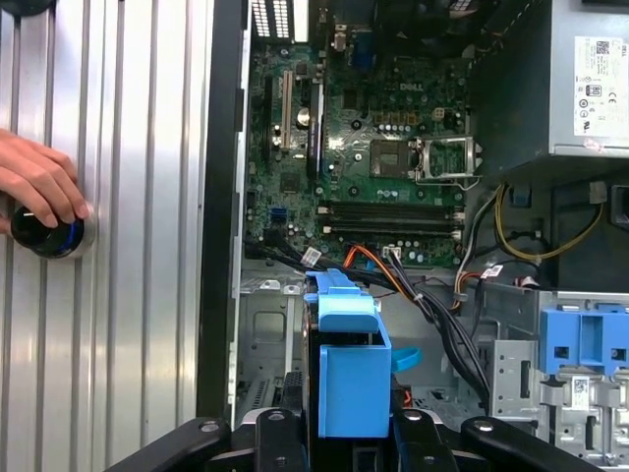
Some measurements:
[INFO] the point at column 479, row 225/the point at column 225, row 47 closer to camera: the point at column 225, row 47
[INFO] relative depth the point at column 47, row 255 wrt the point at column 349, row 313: 303 millimeters
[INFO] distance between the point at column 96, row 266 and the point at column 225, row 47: 303 millimeters
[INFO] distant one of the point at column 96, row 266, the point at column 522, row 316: the point at column 96, row 266
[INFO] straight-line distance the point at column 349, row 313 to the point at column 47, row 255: 423 millimeters
